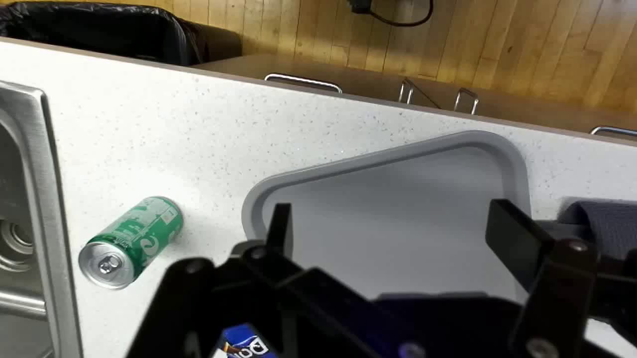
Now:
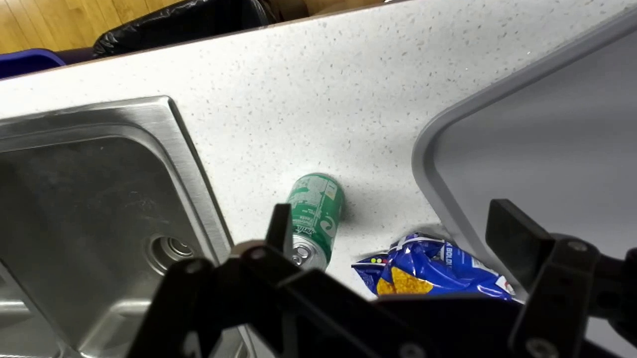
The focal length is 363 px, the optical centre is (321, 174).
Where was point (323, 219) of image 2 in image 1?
[145, 237]
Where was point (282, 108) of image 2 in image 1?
[147, 133]
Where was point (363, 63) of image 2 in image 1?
[222, 120]
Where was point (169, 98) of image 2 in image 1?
[43, 93]
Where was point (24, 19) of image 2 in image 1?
out of view
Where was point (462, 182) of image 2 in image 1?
hidden
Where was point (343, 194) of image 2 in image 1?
[182, 221]
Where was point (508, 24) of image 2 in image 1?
[331, 127]
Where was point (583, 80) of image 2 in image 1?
[374, 182]
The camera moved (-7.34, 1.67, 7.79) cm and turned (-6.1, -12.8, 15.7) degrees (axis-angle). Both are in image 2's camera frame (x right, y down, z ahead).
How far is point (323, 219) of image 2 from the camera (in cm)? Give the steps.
In image 1: (145, 237)
Lens distortion: small
Without the rotation = (145, 237) rotated by (6.1, 12.8, -15.7) degrees = (254, 226)
Parallax in x = 254 - 323 = -69 px
Pixels from centre = 254 - 321 = -67 px
Depth = (focal length * move right - pixels from centre * move ahead) / parallax = (363 * (-7.34) - (-67) * 7.79) / (-69) = (-2664.42 - (-521.93)) / (-69) = -2142.49 / (-69) = 31.1 cm
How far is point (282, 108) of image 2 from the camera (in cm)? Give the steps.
In image 1: (147, 133)
Lens distortion: small
Without the rotation = (147, 133) rotated by (6.1, 12.8, -15.7) degrees = (227, 134)
Parallax in x = 227 - 282 = -55 px
Pixels from centre = 227 - 321 = -94 px
Depth = (focal length * move right - pixels from centre * move ahead) / parallax = (363 * (-7.34) - (-94) * 7.79) / (-55) = (-2664.42 - (-732.26)) / (-55) = -1932.16 / (-55) = 35.1 cm
